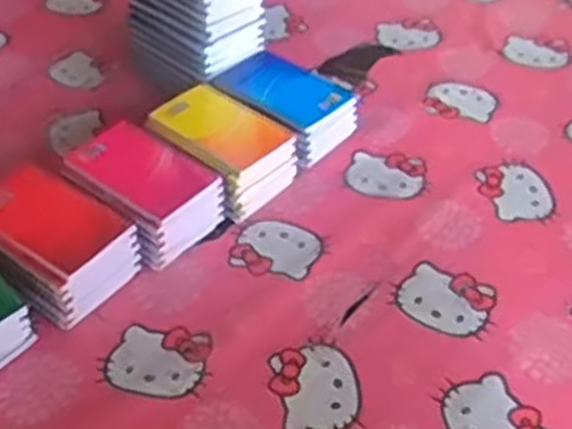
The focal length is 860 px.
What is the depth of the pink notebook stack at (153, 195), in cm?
81.8
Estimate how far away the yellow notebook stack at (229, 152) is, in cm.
86.4
